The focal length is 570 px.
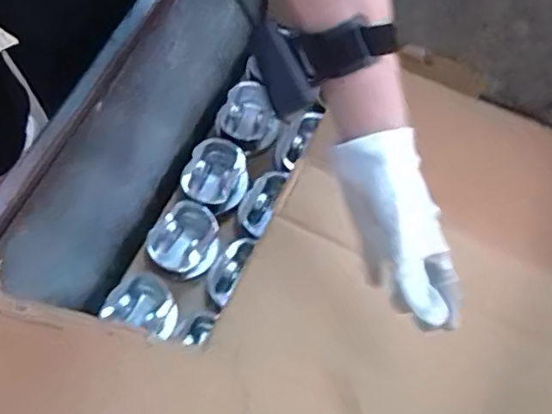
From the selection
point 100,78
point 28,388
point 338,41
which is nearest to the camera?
point 28,388

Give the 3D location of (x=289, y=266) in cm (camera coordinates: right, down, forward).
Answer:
(1.5, 7.5, 74.4)

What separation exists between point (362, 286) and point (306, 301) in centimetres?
7.2

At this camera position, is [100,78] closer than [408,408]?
Yes

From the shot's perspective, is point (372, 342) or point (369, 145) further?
point (372, 342)

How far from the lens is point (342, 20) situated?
405 millimetres

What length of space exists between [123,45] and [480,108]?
505 mm

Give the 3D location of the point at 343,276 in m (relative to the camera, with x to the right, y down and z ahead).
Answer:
(0.081, 0.086, 0.735)

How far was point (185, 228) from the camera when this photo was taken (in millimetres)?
765

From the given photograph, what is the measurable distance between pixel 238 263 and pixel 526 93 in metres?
0.434

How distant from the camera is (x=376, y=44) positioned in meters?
0.413

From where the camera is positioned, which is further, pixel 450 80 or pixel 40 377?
pixel 450 80

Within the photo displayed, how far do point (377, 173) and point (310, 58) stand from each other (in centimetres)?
9.7

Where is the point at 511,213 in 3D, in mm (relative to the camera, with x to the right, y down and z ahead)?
(295, 6, 764)

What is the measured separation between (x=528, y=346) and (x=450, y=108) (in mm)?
308

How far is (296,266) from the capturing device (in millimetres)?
742

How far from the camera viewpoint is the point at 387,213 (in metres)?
0.423

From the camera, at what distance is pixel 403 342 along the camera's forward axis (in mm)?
717

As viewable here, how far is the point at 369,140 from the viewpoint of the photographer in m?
0.426

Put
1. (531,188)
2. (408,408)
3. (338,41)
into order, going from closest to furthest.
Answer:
(338,41) < (408,408) < (531,188)

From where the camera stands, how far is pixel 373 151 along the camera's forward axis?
1.401ft

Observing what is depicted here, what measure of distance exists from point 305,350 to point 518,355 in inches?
9.64

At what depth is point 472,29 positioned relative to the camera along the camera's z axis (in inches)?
29.51
